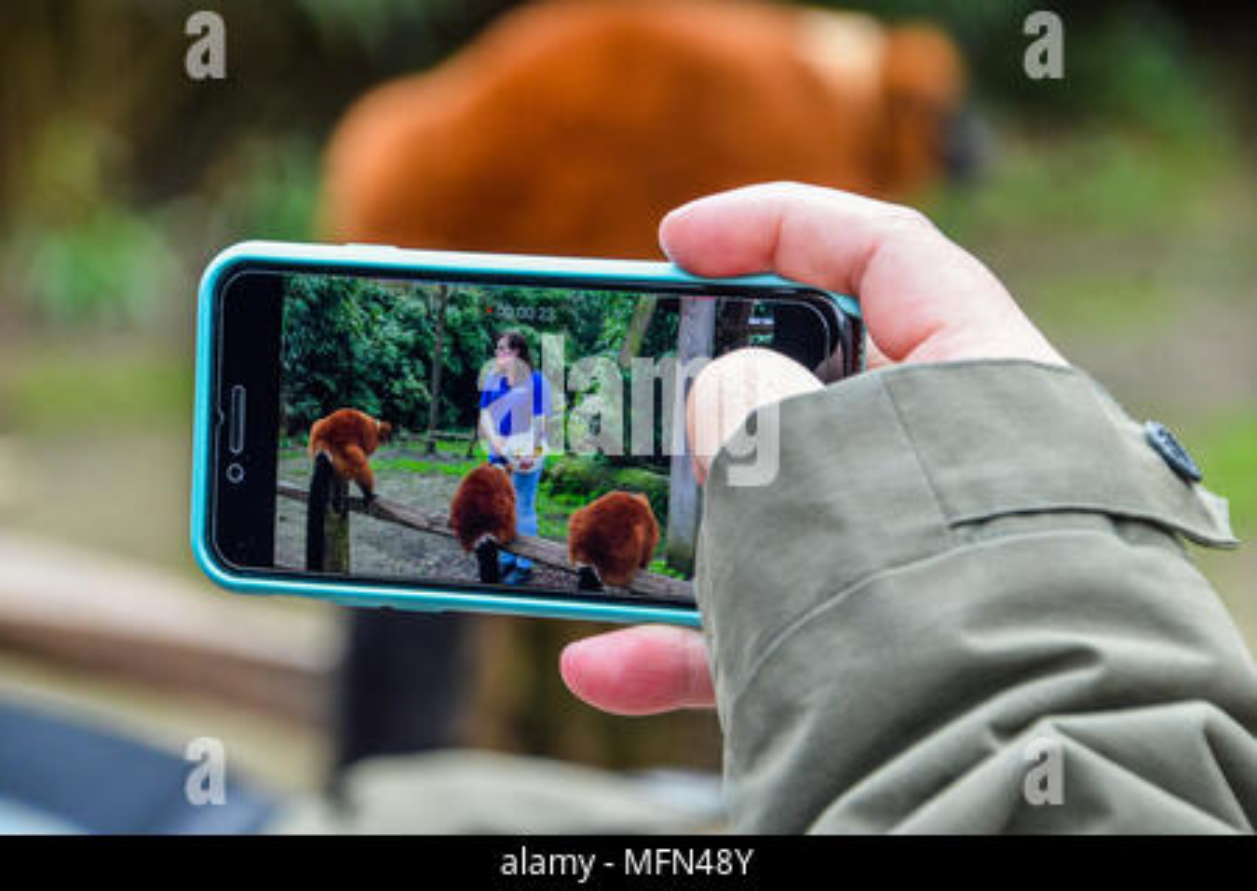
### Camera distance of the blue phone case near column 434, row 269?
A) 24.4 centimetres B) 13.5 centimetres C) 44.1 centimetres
C

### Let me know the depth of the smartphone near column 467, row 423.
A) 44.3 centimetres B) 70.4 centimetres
A

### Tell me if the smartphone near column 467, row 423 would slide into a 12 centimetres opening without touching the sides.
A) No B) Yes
B

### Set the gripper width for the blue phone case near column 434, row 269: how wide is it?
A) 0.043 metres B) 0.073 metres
B

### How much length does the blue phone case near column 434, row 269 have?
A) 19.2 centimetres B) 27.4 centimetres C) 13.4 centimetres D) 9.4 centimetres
C

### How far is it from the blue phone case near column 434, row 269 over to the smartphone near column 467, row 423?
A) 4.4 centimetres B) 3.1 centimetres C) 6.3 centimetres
B

